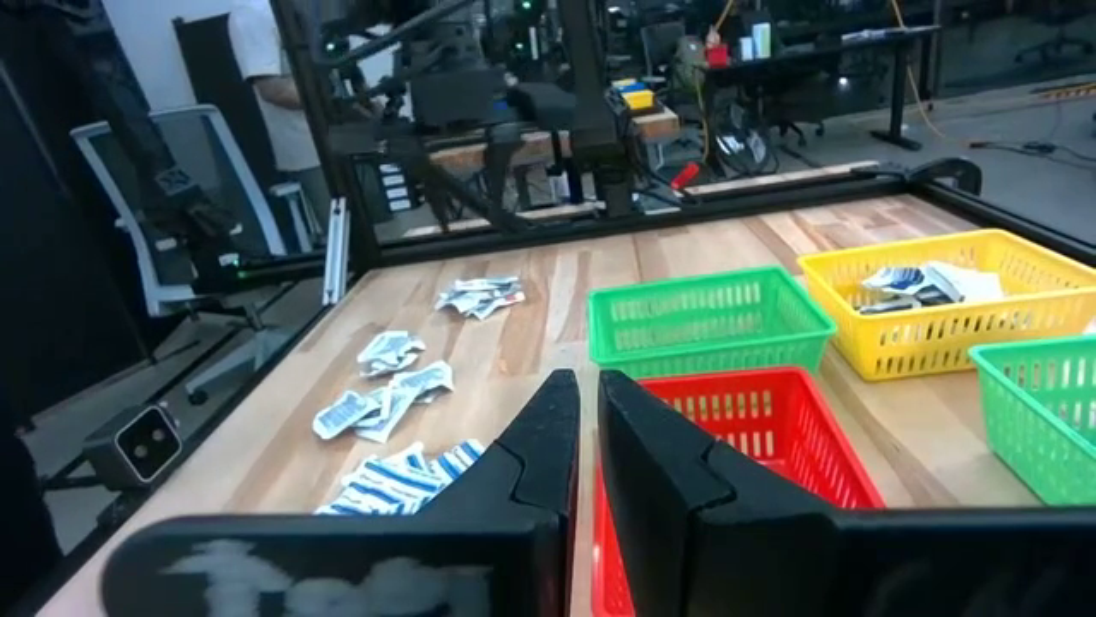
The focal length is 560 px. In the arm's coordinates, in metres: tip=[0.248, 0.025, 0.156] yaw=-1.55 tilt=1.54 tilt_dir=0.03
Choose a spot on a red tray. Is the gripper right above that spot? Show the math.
Red tray: at (780, 449)
Spot straight below the gripper: below the image
Error right in the image ~ 0.089 m
Error up in the image ~ 0.159 m
Image right, in the arm's axes = (cos(yaw), sin(yaw)) = (cos(-1.55), sin(-1.55)) = (0.021, -1.000)
Image up, in the arm's axes = (-sin(yaw), cos(yaw)) = (1.000, 0.021)
Move = error right * image right + error up * image up = 0.089 * (0.021, -1.000) + 0.159 * (1.000, 0.021) = (0.161, -0.086) m
New position = tip + move = (0.248, 0.025) + (0.161, -0.086) = (0.409, -0.061) m
Distance to move = sqrt(0.161**2 + (-0.086)**2) = 0.183 m
Lined up (within 0.02 m)? 0.183 >= 0.02, so no
